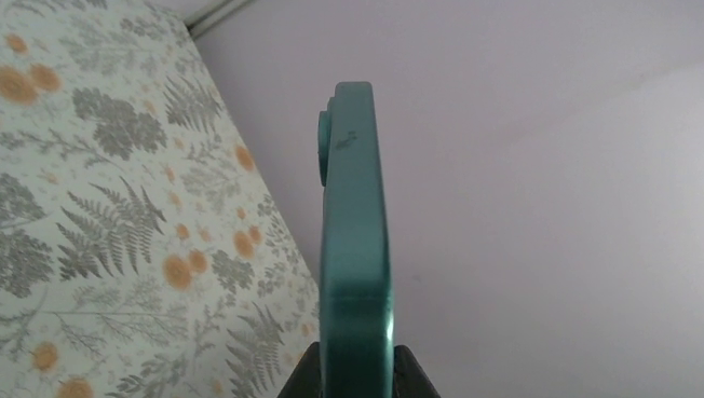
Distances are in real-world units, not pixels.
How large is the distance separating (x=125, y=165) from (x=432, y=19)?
1.654 feet

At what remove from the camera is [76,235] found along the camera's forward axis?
42.3cm

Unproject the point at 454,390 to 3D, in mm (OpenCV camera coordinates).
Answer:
(185, 348, 845)

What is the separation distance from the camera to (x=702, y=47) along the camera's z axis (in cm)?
65.6

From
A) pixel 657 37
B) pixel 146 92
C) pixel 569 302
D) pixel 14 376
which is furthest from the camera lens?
pixel 569 302

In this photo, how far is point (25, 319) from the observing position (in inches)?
13.84

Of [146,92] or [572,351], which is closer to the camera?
[146,92]

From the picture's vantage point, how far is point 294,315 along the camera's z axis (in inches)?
27.46

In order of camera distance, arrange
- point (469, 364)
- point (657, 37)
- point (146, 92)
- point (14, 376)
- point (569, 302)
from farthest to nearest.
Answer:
point (469, 364) > point (569, 302) > point (657, 37) > point (146, 92) > point (14, 376)

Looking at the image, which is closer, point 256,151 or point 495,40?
point 495,40

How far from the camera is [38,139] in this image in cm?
43.0

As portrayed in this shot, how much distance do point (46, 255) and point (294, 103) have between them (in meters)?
0.50

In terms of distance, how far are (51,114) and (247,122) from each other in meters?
0.41

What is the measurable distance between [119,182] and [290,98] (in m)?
0.38

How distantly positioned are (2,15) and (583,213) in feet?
2.59

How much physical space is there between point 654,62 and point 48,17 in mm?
792

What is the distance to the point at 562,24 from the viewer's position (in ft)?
2.28

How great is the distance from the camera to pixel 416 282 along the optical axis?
2.697ft

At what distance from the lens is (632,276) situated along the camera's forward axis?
73.4 cm

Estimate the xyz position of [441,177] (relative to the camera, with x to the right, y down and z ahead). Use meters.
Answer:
(0.148, -0.036, 0.780)

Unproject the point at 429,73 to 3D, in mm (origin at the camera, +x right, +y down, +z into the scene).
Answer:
(125, -202, 756)

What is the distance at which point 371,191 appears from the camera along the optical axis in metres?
0.07
